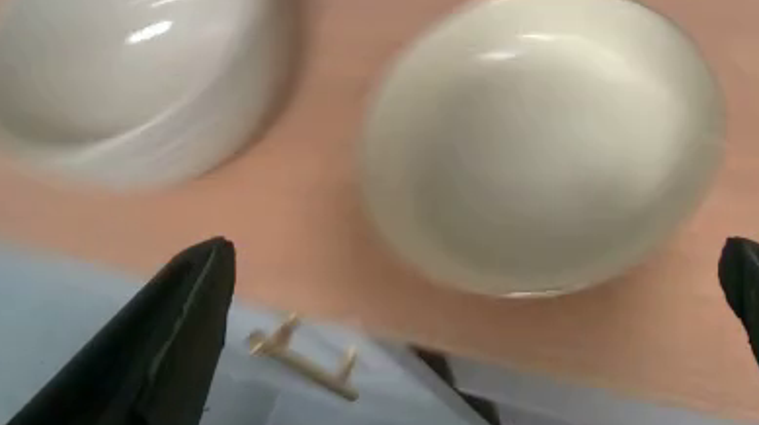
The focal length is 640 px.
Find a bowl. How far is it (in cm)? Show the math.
Position in the image: (543, 143)
Edge pixels: (361, 142), (720, 142)
Span in pixels = 720 − 361 = 359 px
Actual span ≈ 14.6 cm
Distance from the camera = focal length × actual span / span in pixels = 640 × 14.6 / 359 = 26.0 cm
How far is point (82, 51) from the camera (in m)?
0.344
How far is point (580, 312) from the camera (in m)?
0.248
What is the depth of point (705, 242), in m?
0.242
